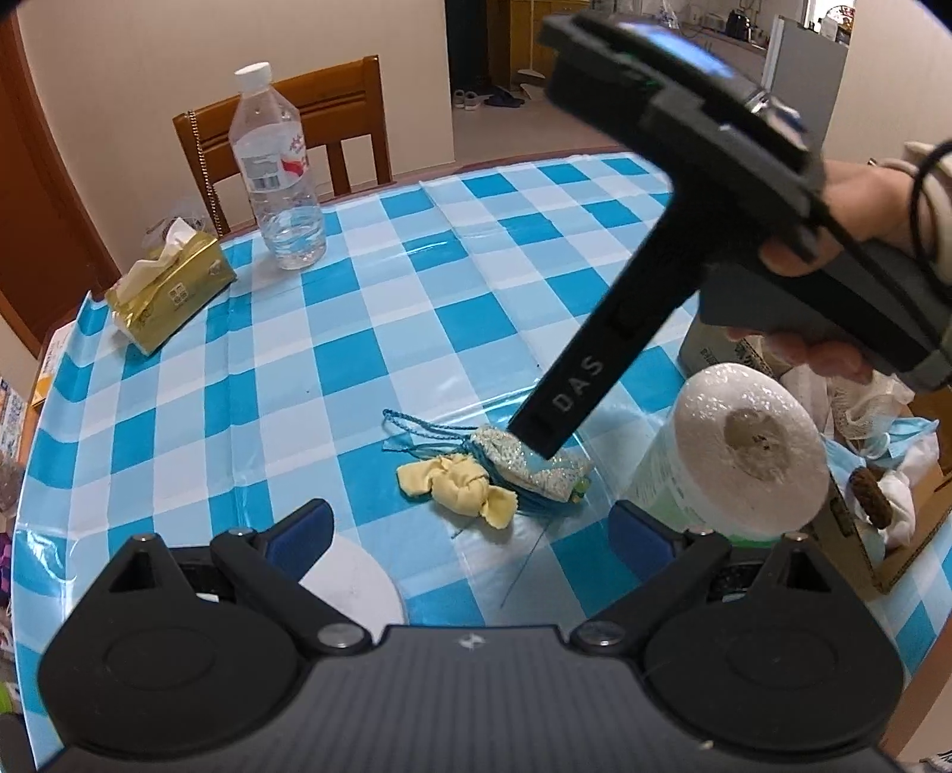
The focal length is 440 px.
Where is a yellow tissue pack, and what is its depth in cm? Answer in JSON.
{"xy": [163, 291], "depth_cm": 36.4}
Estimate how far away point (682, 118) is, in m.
0.07
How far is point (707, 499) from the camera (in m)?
0.18
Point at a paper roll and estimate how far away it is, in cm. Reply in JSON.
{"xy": [735, 460], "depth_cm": 18.9}
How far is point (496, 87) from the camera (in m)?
3.09
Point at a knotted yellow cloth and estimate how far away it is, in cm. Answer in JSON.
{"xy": [457, 481], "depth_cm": 27.4}
